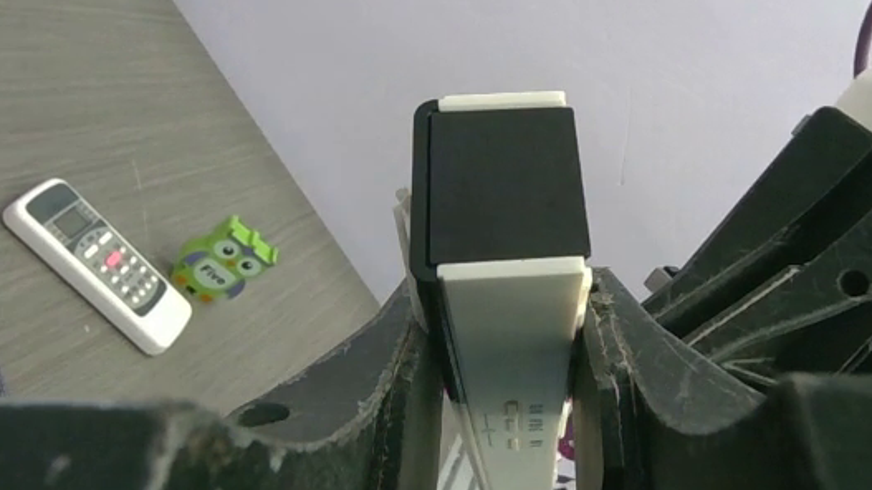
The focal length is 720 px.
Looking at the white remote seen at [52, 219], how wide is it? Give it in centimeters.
Around 4.7cm
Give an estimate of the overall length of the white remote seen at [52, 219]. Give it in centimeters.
Around 13.3cm
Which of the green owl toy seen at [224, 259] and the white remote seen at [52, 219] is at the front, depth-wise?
The white remote
